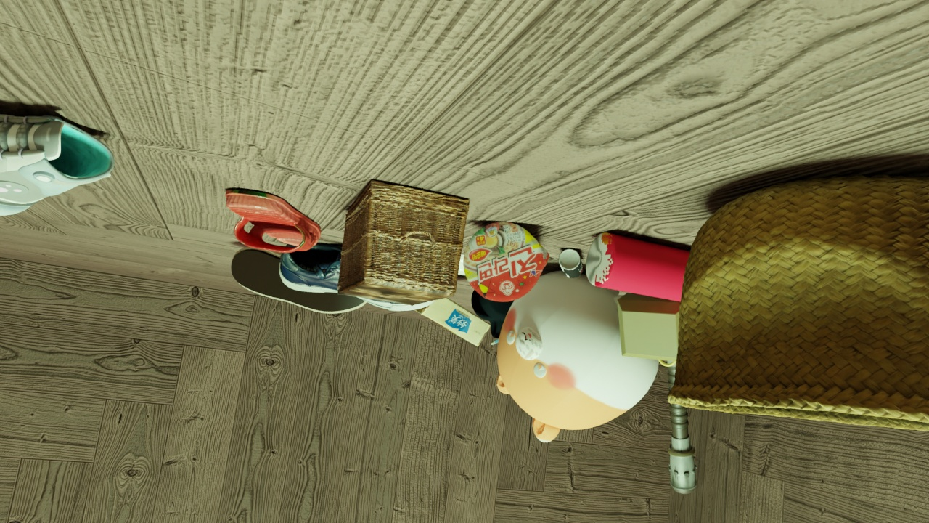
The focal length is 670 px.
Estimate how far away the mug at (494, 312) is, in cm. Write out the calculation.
Edge pixels: (509, 301), (495, 339)
Real size parallel to the image plane ≈ 8.2 cm
Size in the image = √((509 − 495)² + (339 − 301)²) = 40 px
Depth = focal length × real size ÷ size in the image = 670 × 8.2 ÷ 40 = 137.3 cm
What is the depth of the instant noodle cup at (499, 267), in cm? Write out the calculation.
Edge pixels: (462, 262), (547, 262)
Real size parallel to the image plane ≈ 11.3 cm
Size in the image = 547 − 462 = 85 px
Depth = focal length × real size ÷ size in the image = 670 × 11.3 ÷ 85 = 89.1 cm
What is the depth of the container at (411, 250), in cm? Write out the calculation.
Edge pixels: (344, 231), (461, 251)
Real size parallel to the image plane ≈ 14.4 cm
Size in the image = √((461 − 344)² + (251 − 231)²) = 119 px
Depth = focal length × real size ÷ size in the image = 670 × 14.4 ÷ 119 = 81.1 cm
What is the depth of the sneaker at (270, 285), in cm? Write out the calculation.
Edge pixels: (234, 255), (347, 312)
Real size parallel to the image plane ≈ 25.5 cm
Size in the image = √((347 − 234)² + (312 − 255)²) = 127 px
Depth = focal length × real size ÷ size in the image = 670 × 25.5 ÷ 127 = 134.5 cm
